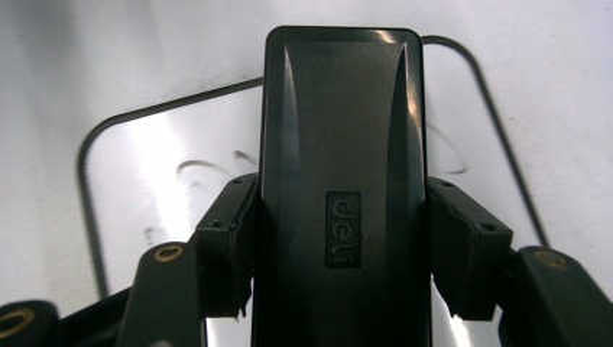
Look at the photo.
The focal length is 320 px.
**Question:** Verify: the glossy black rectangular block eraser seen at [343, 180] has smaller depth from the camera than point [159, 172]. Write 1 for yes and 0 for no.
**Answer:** 1

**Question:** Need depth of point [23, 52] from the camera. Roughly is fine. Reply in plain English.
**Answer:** Roughly 0.13 m.

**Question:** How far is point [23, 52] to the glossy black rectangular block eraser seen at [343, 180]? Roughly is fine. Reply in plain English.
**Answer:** Somewhere around 0.14 m.

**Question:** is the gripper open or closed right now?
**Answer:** closed on something

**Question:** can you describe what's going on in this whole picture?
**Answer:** a black gripper has a black rectangular eraser with 'deli' on it between its jaws. behind it is a shiny whitish surface with a dark rounded outline and a few faint dark marks.

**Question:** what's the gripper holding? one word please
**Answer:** eraser

